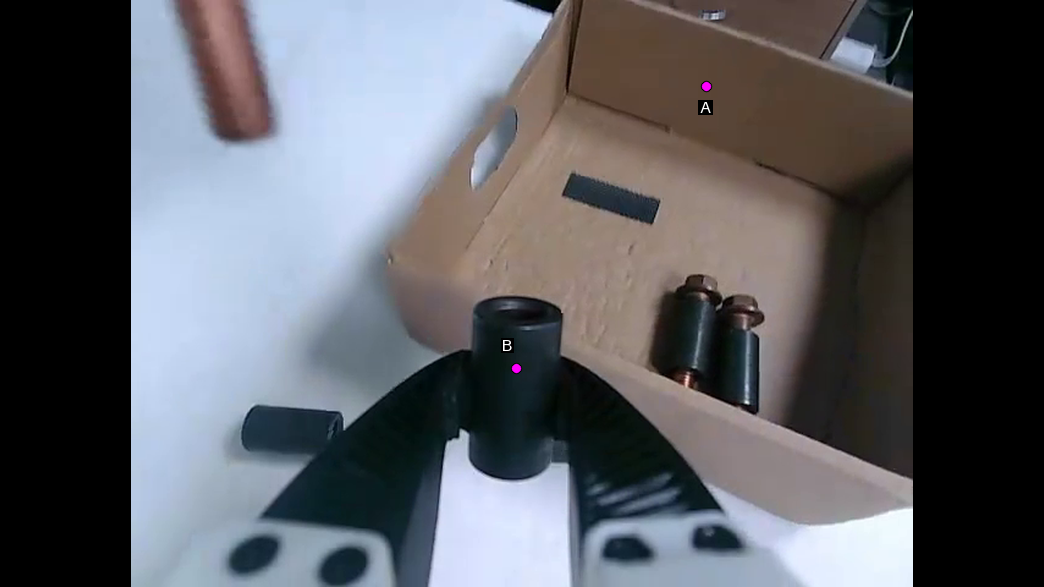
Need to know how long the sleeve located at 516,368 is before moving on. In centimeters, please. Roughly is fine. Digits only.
4
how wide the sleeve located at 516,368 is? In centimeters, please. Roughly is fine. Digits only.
2
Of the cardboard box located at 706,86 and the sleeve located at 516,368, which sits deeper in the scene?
cardboard box
